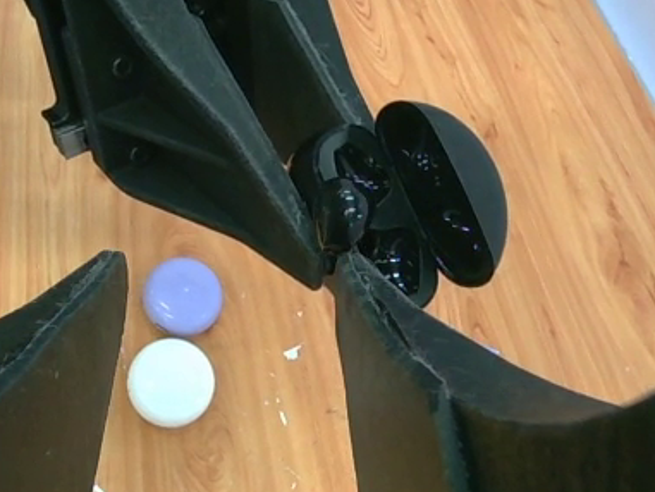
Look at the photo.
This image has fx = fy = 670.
From where the camera sits, does the spot at pixel (461, 274) lie nearer than the spot at pixel (320, 353)? Reply YES or NO. -> YES
Distance of the spot at pixel (107, 104) from the lens? -> Around 18 cm
Which would the camera see as farther away: the spot at pixel (439, 396) or the spot at pixel (257, 200)? -> The spot at pixel (257, 200)
Estimate the distance between the camera and the spot at pixel (2, 141). -> Around 42 cm
Tell me how far into the scene the spot at pixel (62, 200) sits, measured from the camera. -> Around 42 cm
What's the 3D distance the spot at pixel (320, 353) to the spot at pixel (439, 396)? -> Around 37 cm
What distance is there between the spot at pixel (107, 104) and the spot at pixel (461, 274)? -> Around 11 cm
